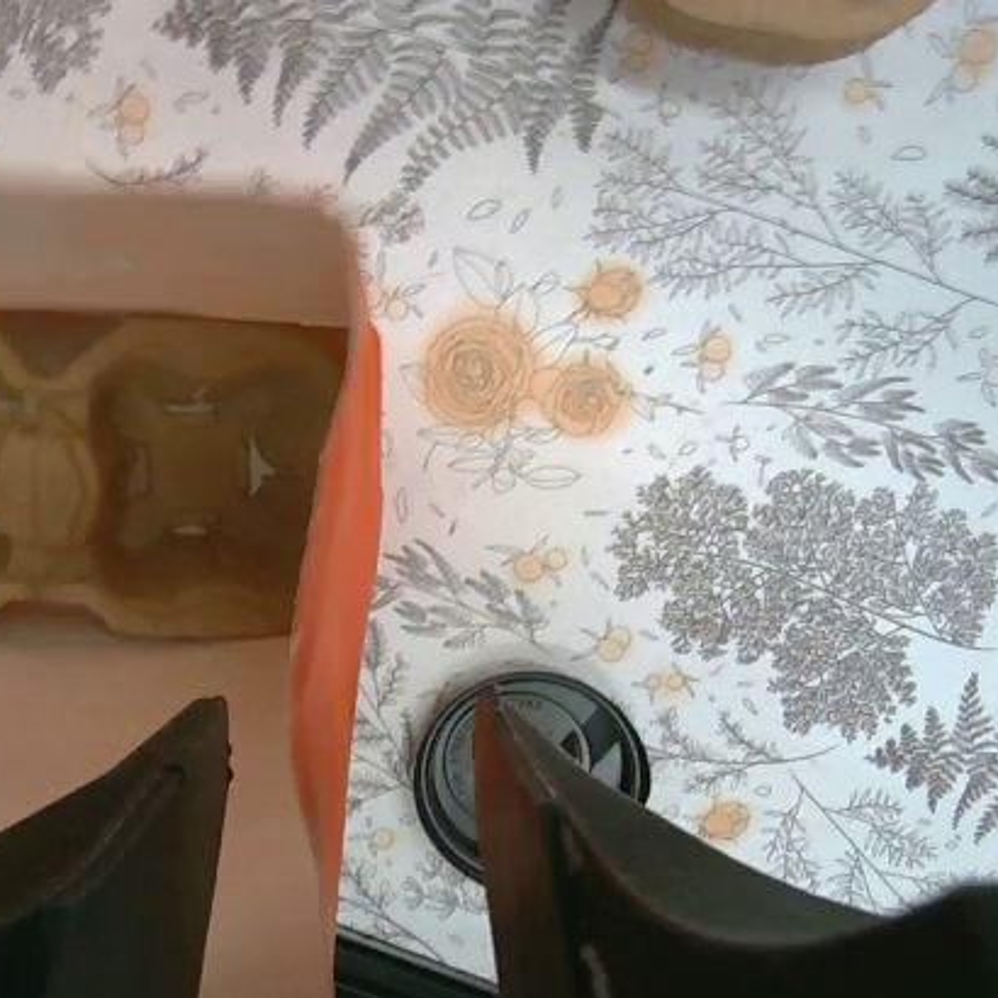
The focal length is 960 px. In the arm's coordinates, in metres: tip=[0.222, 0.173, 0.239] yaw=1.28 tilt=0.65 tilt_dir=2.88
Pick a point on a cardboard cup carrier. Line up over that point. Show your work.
Cardboard cup carrier: pixel (40, 473)
Where the gripper would land: (372, 516)
Gap right in the image ≈ -0.102 m
Gap up in the image ≈ 0.023 m
Image right, in the arm's axes = (cos(yaw), sin(yaw)) = (cos(1.28), sin(1.28)) = (0.287, 0.958)
Image up, in the arm's axes = (-sin(yaw), cos(yaw)) = (-0.958, 0.287)
Move = gap right * image right + gap up * image up = -0.102 * (0.287, 0.958) + 0.023 * (-0.958, 0.287) = (-0.051, -0.091) m
New position = tip + move = (0.222, 0.173) + (-0.051, -0.091) = (0.171, 0.082) m
Length of the move = sqrt((-0.051)^2 + (-0.091)^2) = 0.104 m
Already lined up (within 0.02 m)? 0.104 >= 0.02, so no
